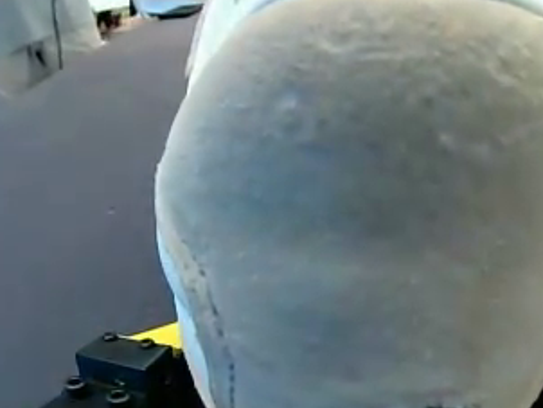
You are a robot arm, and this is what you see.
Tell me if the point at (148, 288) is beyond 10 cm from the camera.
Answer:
Yes.
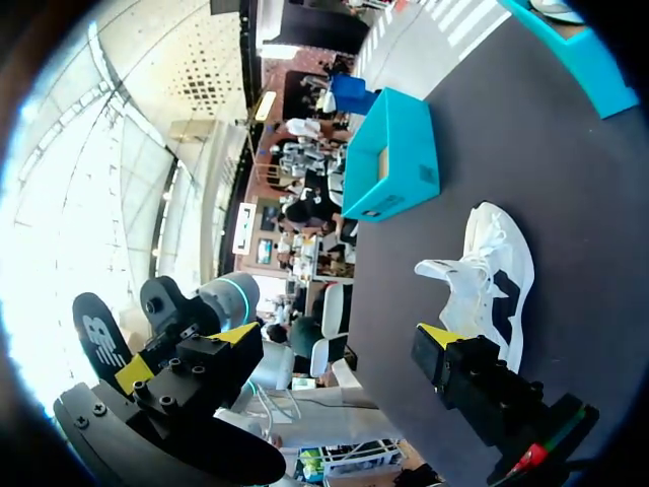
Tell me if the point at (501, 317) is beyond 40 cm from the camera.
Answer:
No.
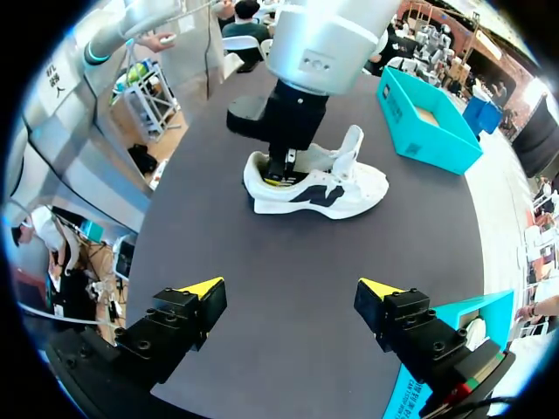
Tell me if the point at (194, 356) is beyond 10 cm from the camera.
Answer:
Yes.
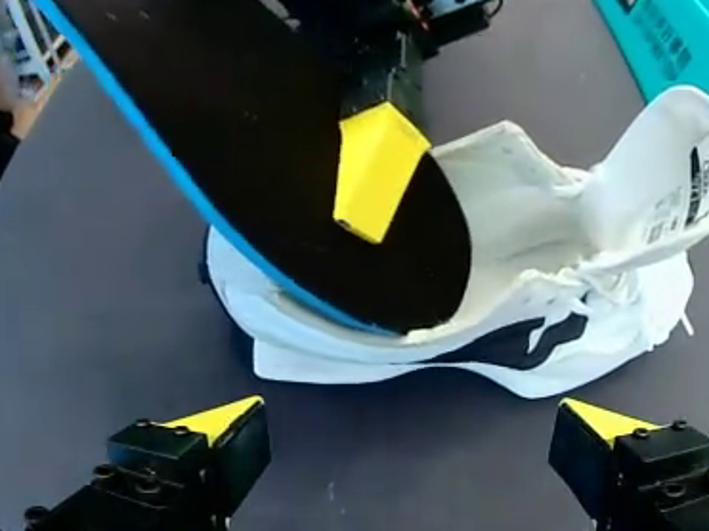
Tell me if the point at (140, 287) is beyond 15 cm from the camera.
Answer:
Yes.
